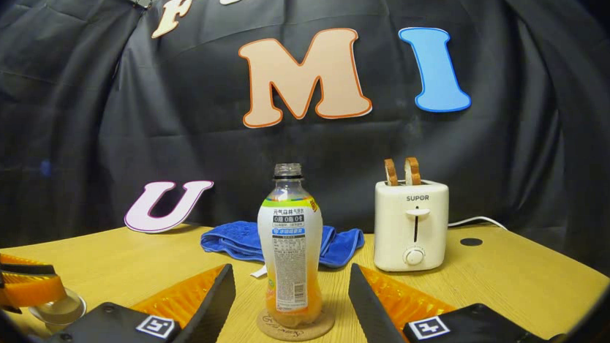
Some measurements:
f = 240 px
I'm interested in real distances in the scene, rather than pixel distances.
Between the spot at pixel (x=313, y=259) and the spot at pixel (x=303, y=286), the distance is 3.9 centimeters.
Relative to the camera, the spot at pixel (x=313, y=58) sits at a depth of 63.4 centimeters.
Comparing how far the spot at pixel (x=214, y=42) and the spot at pixel (x=228, y=254) are from the camera, the nearer is the spot at pixel (x=228, y=254).
Measured from the camera, the farther of the spot at pixel (x=313, y=259) and the spot at pixel (x=351, y=239) is the spot at pixel (x=351, y=239).
Seen from the camera, the spot at pixel (x=396, y=213) lies at a depth of 38.4 centimeters.
A straight line from the spot at pixel (x=396, y=213) to the spot at pixel (x=313, y=58) would be 54.9 centimeters long.
